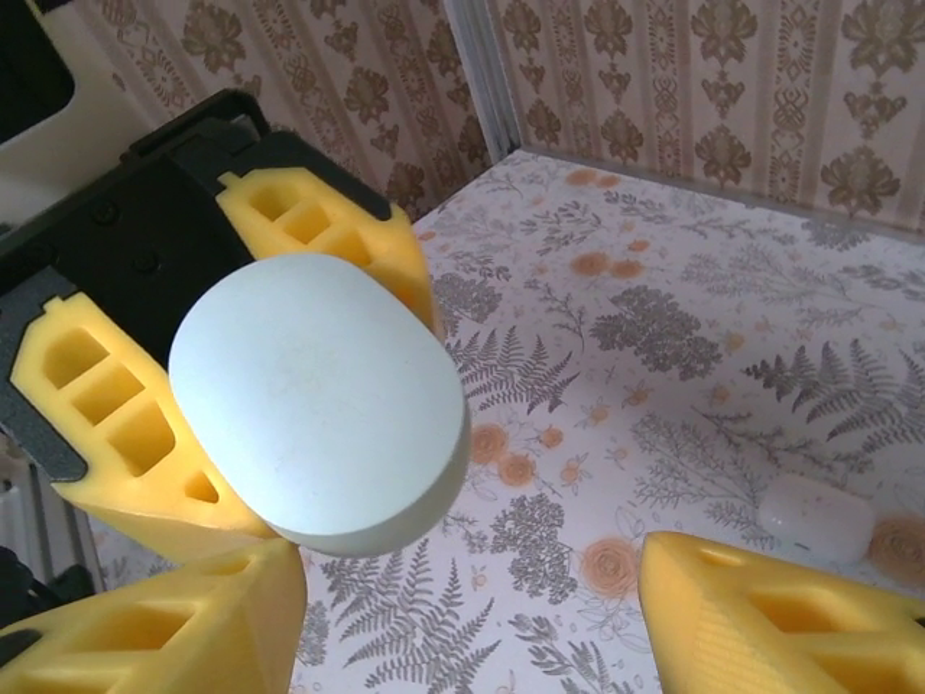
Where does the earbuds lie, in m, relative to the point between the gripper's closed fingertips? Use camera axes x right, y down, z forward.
[0.211, 0.066, 0.244]
